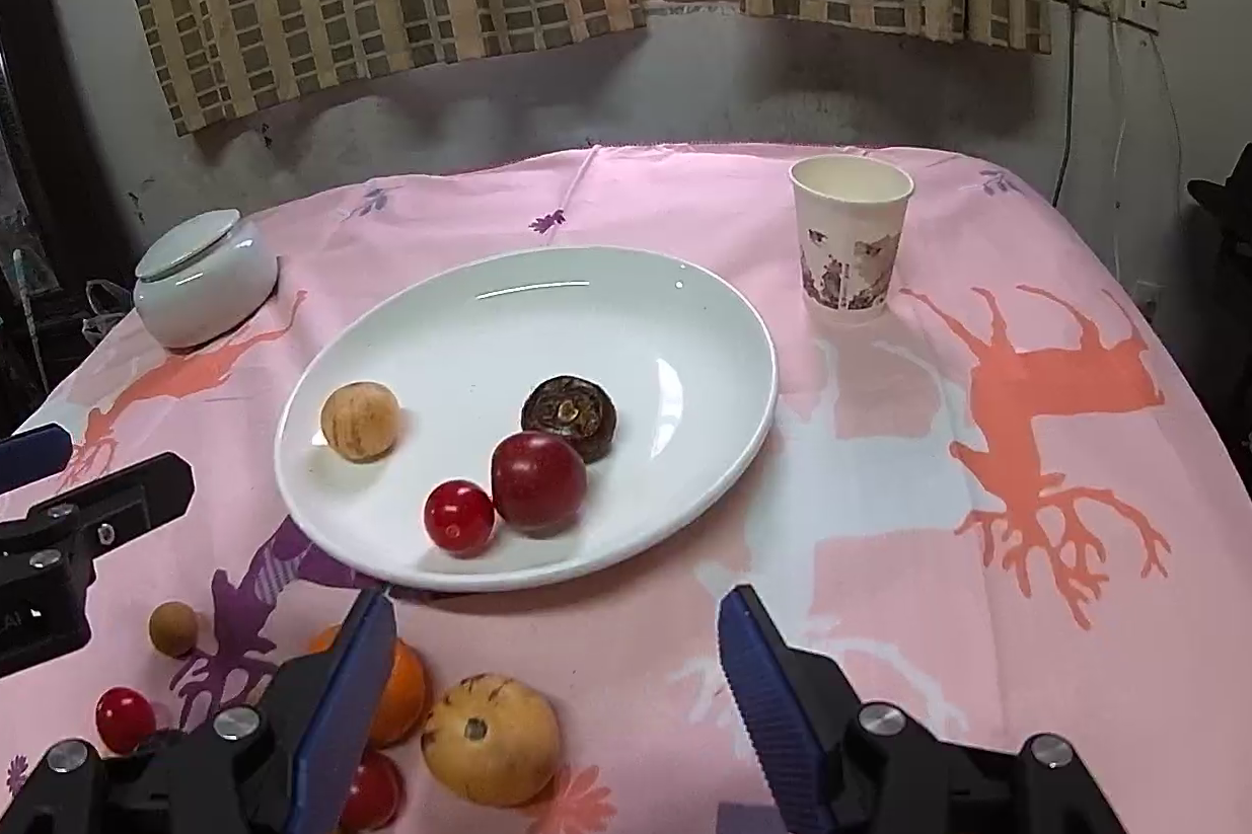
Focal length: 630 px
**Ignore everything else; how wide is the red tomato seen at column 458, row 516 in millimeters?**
30 millimeters

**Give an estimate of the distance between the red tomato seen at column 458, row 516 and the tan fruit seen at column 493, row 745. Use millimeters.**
95 millimeters

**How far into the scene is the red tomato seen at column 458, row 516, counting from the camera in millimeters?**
245 millimeters

